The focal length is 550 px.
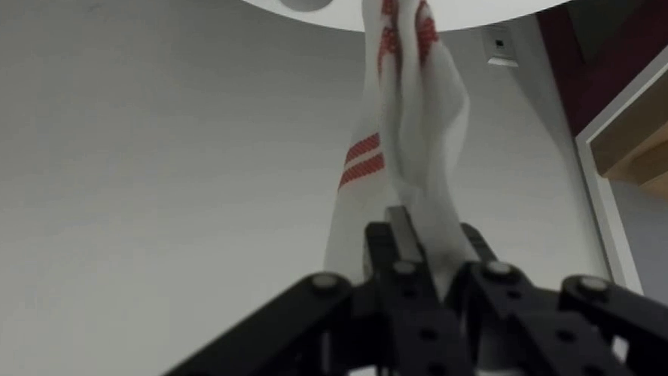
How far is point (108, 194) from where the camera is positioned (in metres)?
0.881

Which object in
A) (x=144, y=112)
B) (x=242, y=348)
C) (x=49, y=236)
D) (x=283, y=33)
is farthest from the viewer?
(x=283, y=33)

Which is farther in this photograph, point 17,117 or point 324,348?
point 17,117

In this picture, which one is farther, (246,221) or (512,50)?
(512,50)

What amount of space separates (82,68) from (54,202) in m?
0.270

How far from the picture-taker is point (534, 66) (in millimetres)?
1202

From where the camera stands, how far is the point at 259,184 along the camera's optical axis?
94.6cm

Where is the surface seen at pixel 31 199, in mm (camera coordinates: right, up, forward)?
(-472, -18, 846)

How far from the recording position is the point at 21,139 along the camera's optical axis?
891mm

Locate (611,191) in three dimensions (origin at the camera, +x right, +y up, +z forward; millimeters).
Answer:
(519, -5, 1054)

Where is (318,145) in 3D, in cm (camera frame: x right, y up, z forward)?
(-2.8, 7.7, 100.9)

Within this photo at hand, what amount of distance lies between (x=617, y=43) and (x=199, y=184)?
79.1cm

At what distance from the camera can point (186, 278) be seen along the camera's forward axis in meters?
0.845

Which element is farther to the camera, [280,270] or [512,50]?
[512,50]

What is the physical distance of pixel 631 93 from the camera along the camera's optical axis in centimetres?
94.3

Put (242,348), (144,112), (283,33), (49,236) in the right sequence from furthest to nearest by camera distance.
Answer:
(283,33) → (144,112) → (49,236) → (242,348)

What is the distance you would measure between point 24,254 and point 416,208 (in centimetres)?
80.8

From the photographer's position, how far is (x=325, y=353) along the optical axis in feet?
0.400

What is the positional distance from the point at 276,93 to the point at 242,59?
0.329 ft

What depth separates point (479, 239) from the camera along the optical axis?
148 millimetres

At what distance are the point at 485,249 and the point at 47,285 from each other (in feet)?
2.630

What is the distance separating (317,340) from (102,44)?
1038mm

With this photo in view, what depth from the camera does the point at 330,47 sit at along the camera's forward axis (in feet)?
3.682
